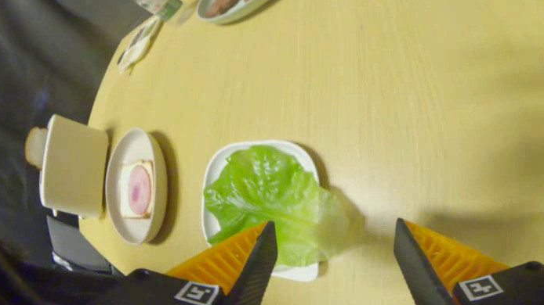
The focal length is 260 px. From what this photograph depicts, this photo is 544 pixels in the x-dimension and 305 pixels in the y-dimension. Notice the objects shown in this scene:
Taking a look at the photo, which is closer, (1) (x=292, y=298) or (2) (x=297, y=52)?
(1) (x=292, y=298)

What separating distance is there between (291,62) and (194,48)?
9.11 inches

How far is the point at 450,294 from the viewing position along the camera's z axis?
60 millimetres

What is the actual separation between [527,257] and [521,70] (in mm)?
201

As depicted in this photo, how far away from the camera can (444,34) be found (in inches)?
7.53

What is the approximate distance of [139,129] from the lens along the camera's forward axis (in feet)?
1.25

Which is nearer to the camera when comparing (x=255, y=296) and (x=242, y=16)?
(x=255, y=296)

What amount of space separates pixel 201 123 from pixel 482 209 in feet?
1.12

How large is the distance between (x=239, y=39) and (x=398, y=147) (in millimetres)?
294

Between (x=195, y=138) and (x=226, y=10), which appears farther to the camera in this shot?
(x=226, y=10)

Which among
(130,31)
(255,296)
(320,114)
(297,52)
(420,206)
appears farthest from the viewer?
(130,31)

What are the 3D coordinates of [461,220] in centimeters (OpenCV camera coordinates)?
(14.4, 6.8, 15.7)

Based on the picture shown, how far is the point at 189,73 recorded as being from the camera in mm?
401

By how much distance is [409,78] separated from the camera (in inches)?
8.09

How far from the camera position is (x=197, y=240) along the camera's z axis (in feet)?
1.01

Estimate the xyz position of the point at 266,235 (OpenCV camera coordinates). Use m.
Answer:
(-0.005, 0.052, 0.136)

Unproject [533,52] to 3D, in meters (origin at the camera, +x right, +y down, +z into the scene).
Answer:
(0.249, -0.109, 0.132)

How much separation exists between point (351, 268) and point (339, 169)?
106 millimetres

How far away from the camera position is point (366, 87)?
22.8 centimetres

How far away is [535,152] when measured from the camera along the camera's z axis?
128 mm

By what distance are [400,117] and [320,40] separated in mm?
148

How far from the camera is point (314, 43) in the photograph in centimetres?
27.7

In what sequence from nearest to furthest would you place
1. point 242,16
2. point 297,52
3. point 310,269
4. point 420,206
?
1. point 420,206
2. point 310,269
3. point 297,52
4. point 242,16
